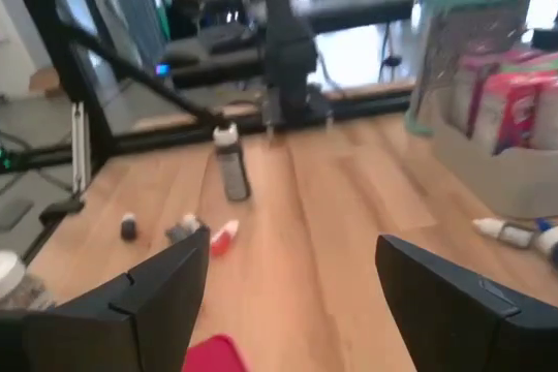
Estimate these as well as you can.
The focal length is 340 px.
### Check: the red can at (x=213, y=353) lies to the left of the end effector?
Yep.

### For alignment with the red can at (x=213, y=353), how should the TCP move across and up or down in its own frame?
Go 0.053 meters left and 0.161 meters down.

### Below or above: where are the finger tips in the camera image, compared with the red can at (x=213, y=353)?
The finger tips appear above the red can at (x=213, y=353) in the camera image.

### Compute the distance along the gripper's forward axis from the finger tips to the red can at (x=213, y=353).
Around 0.106 meters forward.

